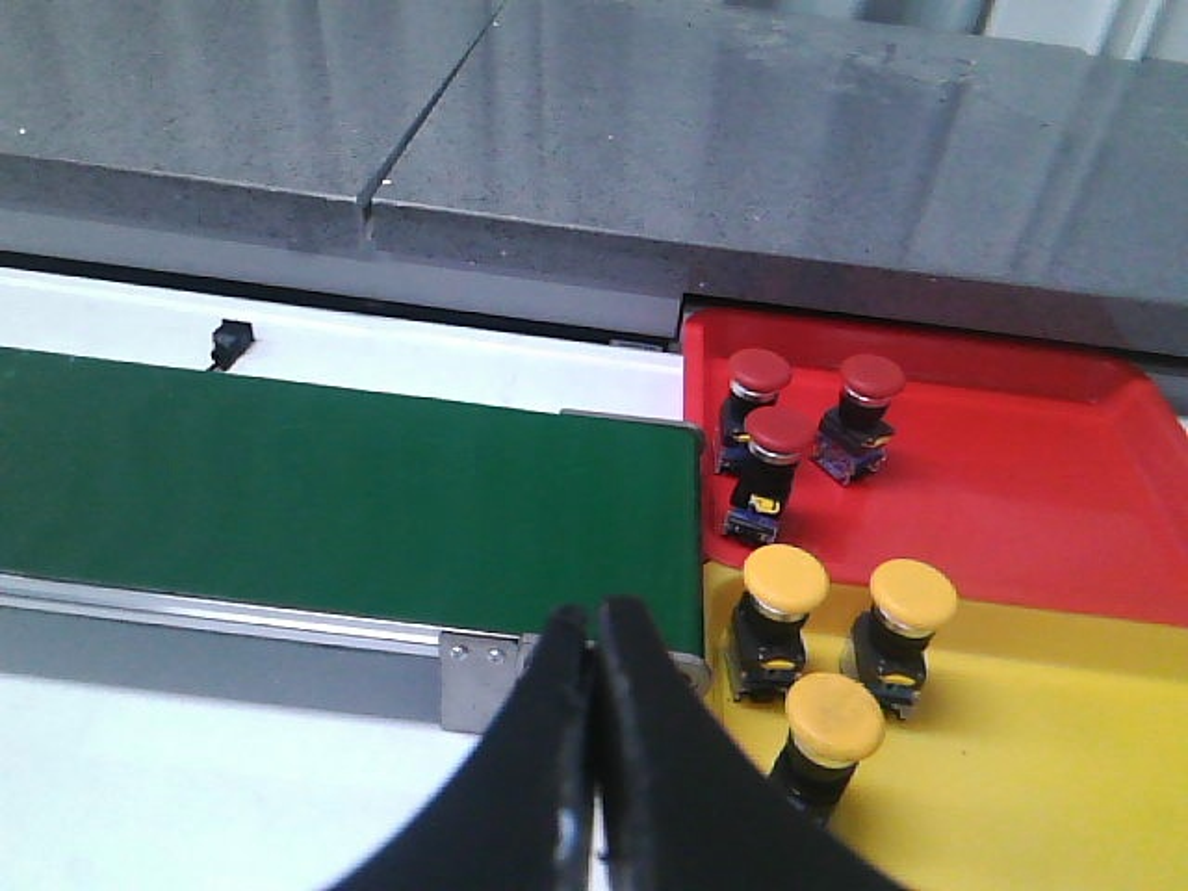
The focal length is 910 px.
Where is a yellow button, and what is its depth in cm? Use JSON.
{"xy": [786, 576], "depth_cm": 40.7}
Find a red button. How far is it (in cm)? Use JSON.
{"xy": [761, 372], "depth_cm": 52.8}
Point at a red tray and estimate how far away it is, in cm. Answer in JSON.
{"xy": [1033, 477], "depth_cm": 58.9}
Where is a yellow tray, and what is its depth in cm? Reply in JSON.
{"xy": [1033, 771], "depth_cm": 42.6}
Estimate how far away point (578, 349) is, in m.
0.669
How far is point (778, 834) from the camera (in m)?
0.066
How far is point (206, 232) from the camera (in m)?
0.643
